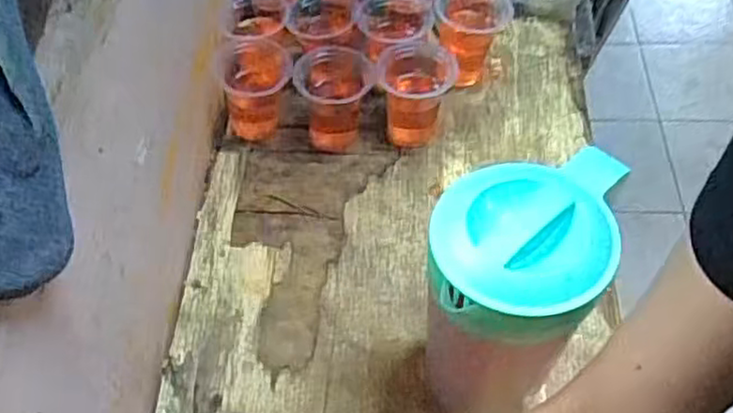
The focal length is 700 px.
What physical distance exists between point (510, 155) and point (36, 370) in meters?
0.580

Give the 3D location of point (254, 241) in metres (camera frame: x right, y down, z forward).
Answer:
(-0.123, 0.039, 0.759)

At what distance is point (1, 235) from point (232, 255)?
39.0 centimetres

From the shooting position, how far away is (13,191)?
37.7cm

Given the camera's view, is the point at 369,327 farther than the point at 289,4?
No

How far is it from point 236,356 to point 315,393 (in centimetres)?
8.9

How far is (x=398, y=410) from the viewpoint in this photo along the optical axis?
643mm

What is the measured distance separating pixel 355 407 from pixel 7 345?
13.56 inches

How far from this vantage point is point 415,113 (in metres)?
0.858

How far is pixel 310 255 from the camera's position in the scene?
74.8 cm

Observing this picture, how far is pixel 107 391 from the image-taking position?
20.89 inches

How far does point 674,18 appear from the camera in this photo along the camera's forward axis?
2.214 meters

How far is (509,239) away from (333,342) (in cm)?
27.5

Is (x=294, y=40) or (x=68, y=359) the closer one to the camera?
(x=68, y=359)

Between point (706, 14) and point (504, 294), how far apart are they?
208.2 centimetres

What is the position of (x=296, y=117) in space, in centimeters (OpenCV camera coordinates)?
(-8.6, -10.5, 85.2)

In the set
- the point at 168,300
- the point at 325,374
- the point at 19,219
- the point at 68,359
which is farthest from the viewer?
the point at 168,300

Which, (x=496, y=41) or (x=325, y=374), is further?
(x=496, y=41)

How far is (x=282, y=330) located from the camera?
694mm

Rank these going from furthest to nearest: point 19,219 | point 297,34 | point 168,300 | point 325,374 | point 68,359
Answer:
point 297,34 → point 168,300 → point 325,374 → point 68,359 → point 19,219

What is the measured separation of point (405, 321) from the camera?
0.702 m

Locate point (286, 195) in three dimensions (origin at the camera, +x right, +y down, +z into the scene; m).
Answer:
(-0.091, -0.011, 0.791)

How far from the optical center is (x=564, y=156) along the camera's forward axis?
0.836m
